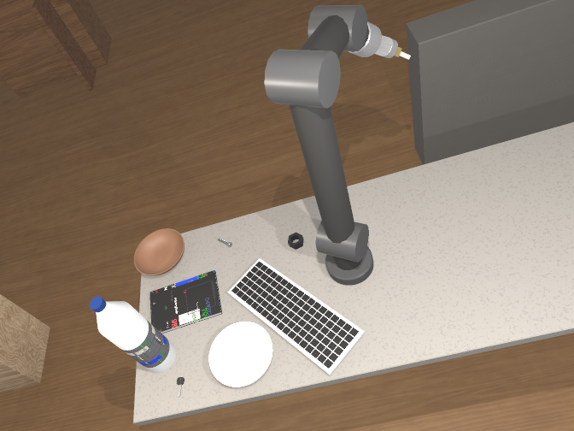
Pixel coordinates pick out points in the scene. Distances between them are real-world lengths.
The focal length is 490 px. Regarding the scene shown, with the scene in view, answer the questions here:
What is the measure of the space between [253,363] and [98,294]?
156.6 cm

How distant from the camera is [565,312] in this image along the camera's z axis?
1077 mm

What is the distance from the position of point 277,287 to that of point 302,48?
63.3 cm

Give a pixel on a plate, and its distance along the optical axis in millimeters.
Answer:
(240, 354), 1194 millimeters

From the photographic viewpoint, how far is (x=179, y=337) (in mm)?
1269

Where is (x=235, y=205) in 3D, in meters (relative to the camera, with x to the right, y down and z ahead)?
(-0.278, -0.052, 2.584)

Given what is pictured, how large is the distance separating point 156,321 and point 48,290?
5.175 ft

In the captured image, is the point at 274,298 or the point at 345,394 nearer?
the point at 274,298

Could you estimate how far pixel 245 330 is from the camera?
1.22 metres

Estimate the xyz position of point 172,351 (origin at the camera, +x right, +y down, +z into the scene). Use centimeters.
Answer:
(-29.4, 34.6, 122.2)

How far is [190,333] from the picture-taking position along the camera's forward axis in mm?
1269

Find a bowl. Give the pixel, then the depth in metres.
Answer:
[159,252], 1.456 metres

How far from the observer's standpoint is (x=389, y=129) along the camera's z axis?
262.8 centimetres

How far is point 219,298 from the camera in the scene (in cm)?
130.8

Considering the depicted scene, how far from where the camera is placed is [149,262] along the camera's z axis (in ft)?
4.73

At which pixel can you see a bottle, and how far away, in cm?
(133, 334), 107.3 cm

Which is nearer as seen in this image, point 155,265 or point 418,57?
point 155,265

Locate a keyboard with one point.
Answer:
(296, 315)

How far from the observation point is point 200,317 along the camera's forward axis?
127.7 cm

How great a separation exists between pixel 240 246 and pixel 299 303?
27.3 cm

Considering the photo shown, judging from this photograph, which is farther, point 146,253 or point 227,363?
point 146,253
